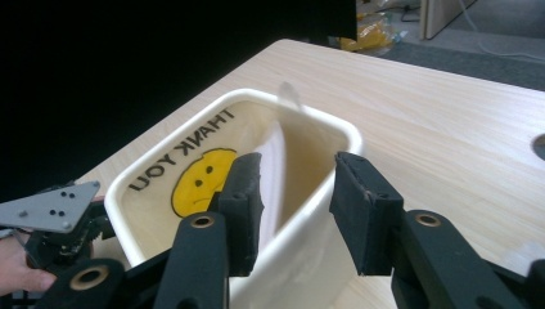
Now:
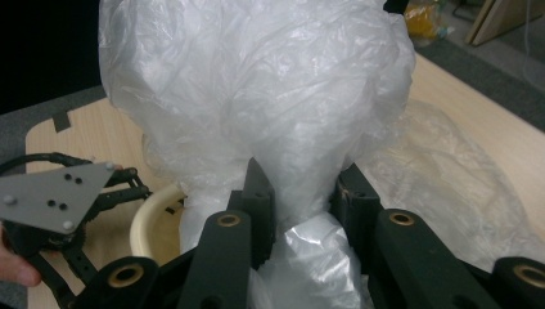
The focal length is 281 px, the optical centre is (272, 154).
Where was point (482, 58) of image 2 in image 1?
[440, 47]
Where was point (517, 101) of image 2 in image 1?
[484, 71]
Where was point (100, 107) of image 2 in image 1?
[100, 170]
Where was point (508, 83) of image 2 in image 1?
[470, 59]
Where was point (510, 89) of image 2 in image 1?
[475, 63]
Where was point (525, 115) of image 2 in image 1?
[496, 81]
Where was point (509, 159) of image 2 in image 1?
[430, 99]
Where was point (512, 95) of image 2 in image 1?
[478, 68]
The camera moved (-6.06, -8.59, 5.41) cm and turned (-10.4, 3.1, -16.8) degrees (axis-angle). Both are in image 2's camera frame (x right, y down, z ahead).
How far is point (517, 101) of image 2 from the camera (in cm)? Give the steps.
Same point in image 1: (484, 71)
Lens distortion: small
With the camera's turn undone = (484, 71) rotated by (10.4, -3.1, 16.8) degrees = (493, 83)
Parallax in x = 493 - 517 = -24 px
Pixels from centre = 493 - 272 = 221 px
Depth = (focal length * move right - pixels from centre * move ahead) / parallax = (281 * (-6.06) - 221 * 5.41) / (-24) = (-1702.86 - 1195.61) / (-24) = -2898.47 / (-24) = 120.8 cm
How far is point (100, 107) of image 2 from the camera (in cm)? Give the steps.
Same point in image 1: (100, 170)
Lens distortion: small
With the camera's turn undone = (100, 170) rotated by (10.4, -3.1, 16.8) degrees = (85, 63)
Parallax in y = 63 - 107 = -44 px
Pixels from centre = 63 - 154 = -91 px
Depth = (focal length * move down - pixels from centre * move ahead) / parallax = (281 * (-8.59) - (-91) * 5.41) / (-44) = (-2413.79 - (-492.31)) / (-44) = -1921.48 / (-44) = 43.7 cm
